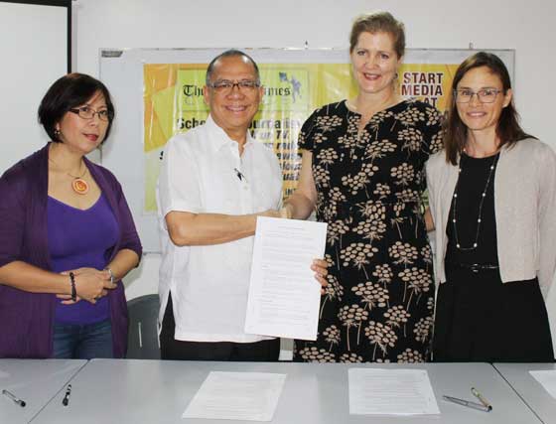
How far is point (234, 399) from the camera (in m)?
1.81
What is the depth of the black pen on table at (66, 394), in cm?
177.3
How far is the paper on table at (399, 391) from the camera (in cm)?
184.4
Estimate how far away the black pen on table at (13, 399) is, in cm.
178.8
